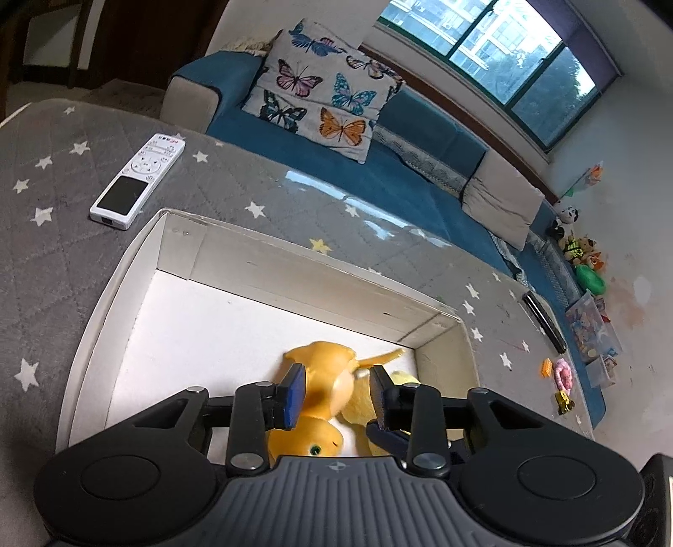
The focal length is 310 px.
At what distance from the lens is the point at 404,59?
65.97 inches

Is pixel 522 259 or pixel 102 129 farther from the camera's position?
pixel 522 259

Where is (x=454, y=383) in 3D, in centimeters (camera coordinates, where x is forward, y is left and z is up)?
(26.8, -10.7, -8.1)

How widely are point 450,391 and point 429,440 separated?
0.224 meters

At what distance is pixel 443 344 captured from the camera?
0.295 metres

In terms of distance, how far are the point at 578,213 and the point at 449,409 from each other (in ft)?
8.802

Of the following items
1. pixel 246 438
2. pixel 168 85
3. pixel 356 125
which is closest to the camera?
pixel 246 438

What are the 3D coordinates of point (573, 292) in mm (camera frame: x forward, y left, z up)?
(1666, -1576, 24)

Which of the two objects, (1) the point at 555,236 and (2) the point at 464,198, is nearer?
(2) the point at 464,198

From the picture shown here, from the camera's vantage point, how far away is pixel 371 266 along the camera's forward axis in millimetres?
374

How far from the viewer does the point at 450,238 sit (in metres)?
1.352

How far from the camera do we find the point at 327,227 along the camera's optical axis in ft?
1.233

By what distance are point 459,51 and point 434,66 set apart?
357 mm

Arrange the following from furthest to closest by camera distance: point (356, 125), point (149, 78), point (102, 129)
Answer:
point (149, 78)
point (356, 125)
point (102, 129)

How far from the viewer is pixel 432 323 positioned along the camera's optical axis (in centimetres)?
28.7

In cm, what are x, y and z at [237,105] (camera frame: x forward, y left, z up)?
(108.3, 42.4, 79.7)

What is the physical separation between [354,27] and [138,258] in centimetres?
177.8

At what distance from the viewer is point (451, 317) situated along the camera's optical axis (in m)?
0.279

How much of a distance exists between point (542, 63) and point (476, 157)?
1.430 meters

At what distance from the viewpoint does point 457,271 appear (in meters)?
0.487

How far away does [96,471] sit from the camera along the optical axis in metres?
0.044

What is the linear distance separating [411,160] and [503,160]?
0.600 m
